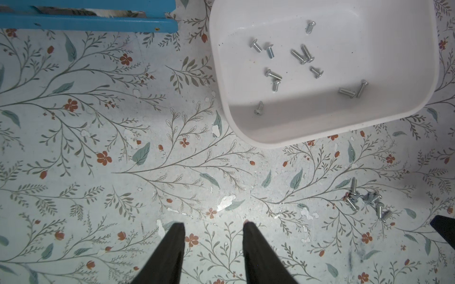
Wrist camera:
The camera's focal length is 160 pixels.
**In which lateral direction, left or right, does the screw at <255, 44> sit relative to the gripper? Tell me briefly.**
Pretty sure it's right.

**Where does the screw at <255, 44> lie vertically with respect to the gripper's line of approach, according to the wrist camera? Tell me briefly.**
Shift 10.0cm up to line up.

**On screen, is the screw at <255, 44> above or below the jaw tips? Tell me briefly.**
In the shot, the screw at <255, 44> is above the jaw tips.

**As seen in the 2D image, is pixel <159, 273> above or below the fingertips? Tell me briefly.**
Pixel <159, 273> appears below the fingertips in the 2D image.

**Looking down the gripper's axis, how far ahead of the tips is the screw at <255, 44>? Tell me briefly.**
Looks like 18.6cm.

